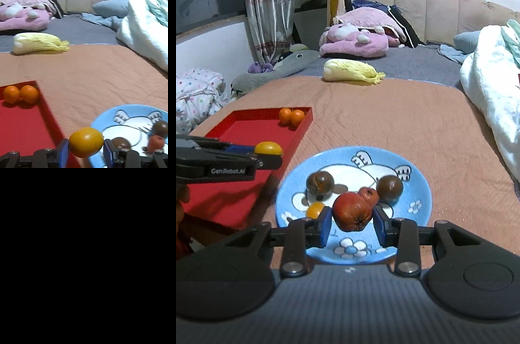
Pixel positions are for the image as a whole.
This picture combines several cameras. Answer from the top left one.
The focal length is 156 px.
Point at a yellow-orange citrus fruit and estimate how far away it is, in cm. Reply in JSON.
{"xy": [86, 142], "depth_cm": 14.1}
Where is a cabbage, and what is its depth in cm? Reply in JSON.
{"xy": [39, 43], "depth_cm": 50.8}
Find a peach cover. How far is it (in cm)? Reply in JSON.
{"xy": [97, 75], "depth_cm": 42.5}
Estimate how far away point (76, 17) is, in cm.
134.6
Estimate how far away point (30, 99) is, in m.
0.297
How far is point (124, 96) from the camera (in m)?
0.363
